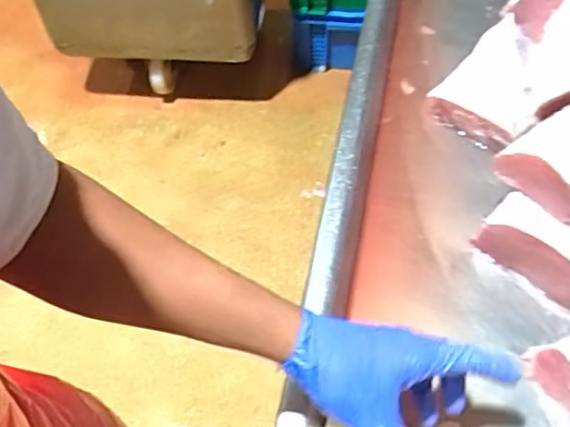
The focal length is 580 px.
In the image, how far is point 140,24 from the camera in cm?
158.7

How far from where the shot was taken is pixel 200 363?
1.445 metres

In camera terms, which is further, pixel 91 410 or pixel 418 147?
pixel 418 147

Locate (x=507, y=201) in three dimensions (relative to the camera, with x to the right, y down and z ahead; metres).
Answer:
(0.224, -0.014, 0.603)

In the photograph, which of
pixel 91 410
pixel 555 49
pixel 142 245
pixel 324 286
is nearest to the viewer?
pixel 142 245

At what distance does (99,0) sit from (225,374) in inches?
41.03

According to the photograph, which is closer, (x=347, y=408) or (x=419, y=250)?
(x=347, y=408)

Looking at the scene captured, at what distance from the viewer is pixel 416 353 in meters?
0.433

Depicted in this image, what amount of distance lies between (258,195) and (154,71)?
52.9cm

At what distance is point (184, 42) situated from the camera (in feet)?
5.359

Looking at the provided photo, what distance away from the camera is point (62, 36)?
63.32 inches

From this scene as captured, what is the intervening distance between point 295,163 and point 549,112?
1152 mm

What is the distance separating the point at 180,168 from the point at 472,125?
124.7 cm

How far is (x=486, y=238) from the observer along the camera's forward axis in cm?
61.2

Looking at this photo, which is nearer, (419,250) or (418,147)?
(419,250)

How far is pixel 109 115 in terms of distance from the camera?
193.7 cm

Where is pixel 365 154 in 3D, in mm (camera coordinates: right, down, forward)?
(94, -70, 680)

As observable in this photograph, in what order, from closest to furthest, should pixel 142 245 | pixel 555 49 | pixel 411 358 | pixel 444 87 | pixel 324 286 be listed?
pixel 142 245 → pixel 411 358 → pixel 324 286 → pixel 555 49 → pixel 444 87

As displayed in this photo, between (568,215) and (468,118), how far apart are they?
0.176m

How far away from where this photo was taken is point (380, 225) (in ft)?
2.132

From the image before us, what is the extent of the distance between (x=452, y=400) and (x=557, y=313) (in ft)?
0.597

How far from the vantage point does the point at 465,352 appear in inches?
17.21

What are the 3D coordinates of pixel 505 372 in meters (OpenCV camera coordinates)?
(0.162, 0.115, 0.457)
